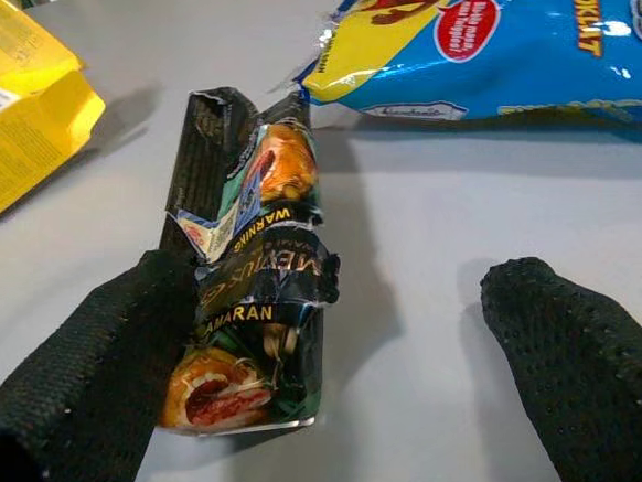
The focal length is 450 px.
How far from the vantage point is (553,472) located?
0.257 ft

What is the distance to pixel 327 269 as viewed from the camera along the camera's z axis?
0.10 meters

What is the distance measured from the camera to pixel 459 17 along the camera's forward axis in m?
0.14

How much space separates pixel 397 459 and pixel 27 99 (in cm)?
21.4

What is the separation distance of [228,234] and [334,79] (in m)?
0.07

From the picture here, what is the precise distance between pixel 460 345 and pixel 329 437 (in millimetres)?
36

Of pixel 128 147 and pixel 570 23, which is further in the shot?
pixel 128 147

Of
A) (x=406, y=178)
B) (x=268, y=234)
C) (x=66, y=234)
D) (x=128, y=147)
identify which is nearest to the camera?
(x=268, y=234)

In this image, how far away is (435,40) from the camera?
0.14 m

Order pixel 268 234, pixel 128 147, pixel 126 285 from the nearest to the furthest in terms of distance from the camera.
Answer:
pixel 126 285, pixel 268 234, pixel 128 147

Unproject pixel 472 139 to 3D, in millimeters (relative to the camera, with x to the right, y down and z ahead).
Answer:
(53, -36, 156)

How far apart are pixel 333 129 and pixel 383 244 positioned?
0.07 m

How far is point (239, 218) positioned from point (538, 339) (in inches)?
3.02

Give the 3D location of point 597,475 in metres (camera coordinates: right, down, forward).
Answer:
(0.041, 0.035, 0.066)

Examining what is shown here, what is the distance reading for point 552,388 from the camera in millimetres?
76

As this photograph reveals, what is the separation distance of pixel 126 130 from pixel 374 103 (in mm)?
150

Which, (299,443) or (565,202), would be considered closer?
(299,443)

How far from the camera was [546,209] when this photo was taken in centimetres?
12.5

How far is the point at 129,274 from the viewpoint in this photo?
83 millimetres

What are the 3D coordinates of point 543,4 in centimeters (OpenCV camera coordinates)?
(6.6, -7.1, 13.1)

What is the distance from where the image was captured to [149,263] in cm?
8.8

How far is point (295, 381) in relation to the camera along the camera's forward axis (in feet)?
0.29

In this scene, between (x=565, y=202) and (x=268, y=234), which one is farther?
(x=565, y=202)
